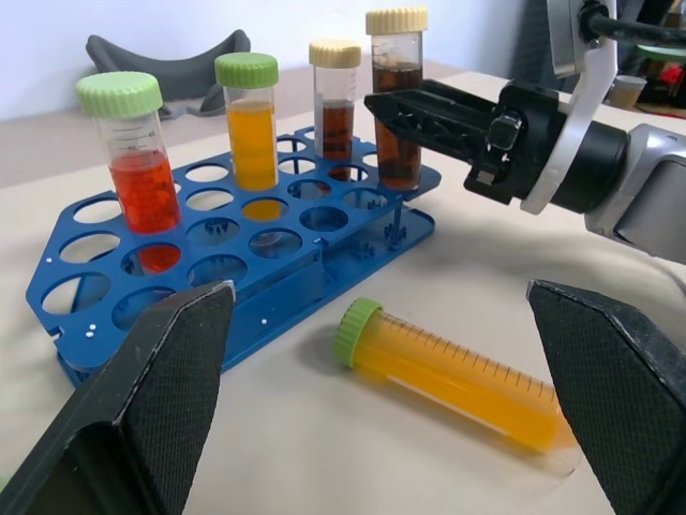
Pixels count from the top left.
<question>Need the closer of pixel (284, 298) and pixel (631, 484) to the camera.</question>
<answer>pixel (631, 484)</answer>
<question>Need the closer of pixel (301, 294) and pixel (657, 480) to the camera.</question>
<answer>pixel (657, 480)</answer>
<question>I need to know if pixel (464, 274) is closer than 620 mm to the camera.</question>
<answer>yes</answer>
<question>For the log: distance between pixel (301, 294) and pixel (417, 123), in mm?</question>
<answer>115 mm</answer>
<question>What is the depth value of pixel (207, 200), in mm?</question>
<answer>289 mm</answer>
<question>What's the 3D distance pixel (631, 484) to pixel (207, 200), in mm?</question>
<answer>272 mm</answer>
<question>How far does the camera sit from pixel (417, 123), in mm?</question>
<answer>238 mm</answer>
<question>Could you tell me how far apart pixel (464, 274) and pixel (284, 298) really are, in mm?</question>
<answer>125 mm</answer>
